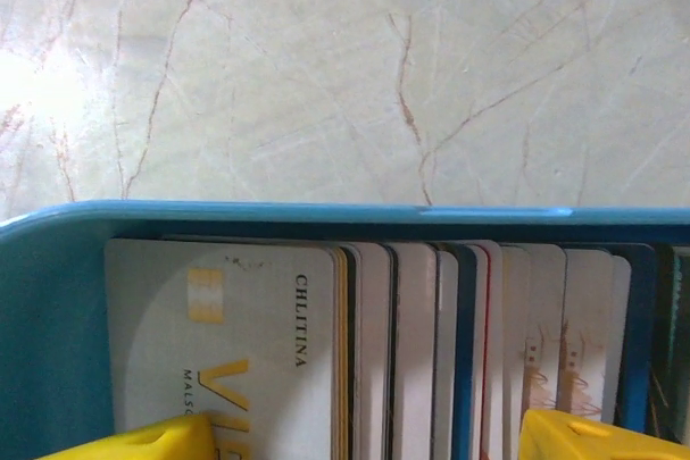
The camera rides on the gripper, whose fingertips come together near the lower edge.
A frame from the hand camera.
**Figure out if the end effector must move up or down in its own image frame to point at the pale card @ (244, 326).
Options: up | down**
up

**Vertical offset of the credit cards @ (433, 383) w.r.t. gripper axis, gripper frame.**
12 millimetres up

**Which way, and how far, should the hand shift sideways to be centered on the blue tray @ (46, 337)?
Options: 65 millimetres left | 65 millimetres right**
65 millimetres left

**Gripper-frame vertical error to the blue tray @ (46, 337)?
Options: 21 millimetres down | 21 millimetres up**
21 millimetres up

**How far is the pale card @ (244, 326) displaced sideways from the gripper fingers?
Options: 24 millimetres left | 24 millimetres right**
24 millimetres left

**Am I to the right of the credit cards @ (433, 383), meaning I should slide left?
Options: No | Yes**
No

